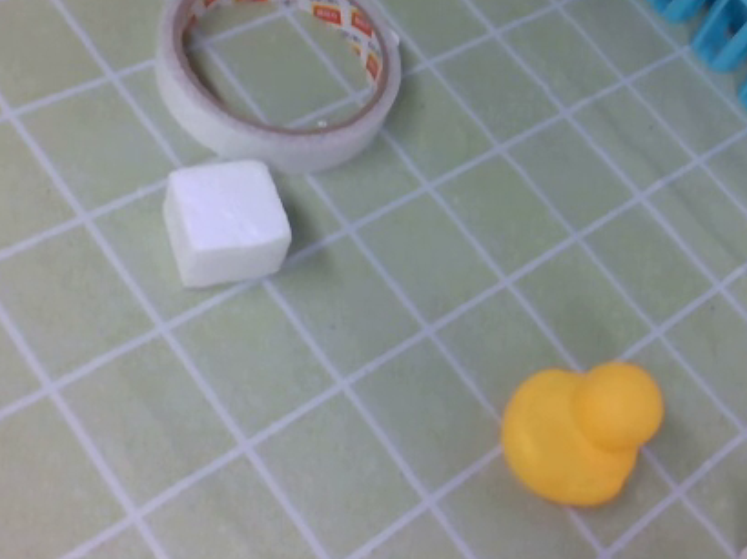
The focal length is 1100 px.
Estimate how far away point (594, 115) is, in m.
0.48
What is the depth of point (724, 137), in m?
0.50
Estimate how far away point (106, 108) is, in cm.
40.8
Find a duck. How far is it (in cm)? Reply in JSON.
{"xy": [576, 428], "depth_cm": 36.5}
